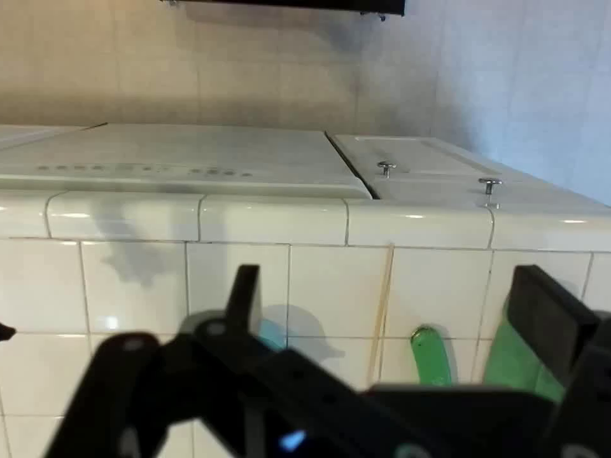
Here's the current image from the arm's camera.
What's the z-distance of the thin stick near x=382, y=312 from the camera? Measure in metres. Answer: The thin stick near x=382, y=312 sits about 0.532 m away.
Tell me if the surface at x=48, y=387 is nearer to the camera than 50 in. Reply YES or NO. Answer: YES
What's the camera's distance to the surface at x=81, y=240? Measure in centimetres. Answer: Somewhere near 49.4 cm.
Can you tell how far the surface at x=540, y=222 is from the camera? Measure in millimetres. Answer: I'd estimate 509 mm.
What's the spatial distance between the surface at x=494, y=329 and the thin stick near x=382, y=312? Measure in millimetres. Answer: They're about 135 mm apart.
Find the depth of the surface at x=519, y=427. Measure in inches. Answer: I'd say 3.4 in.
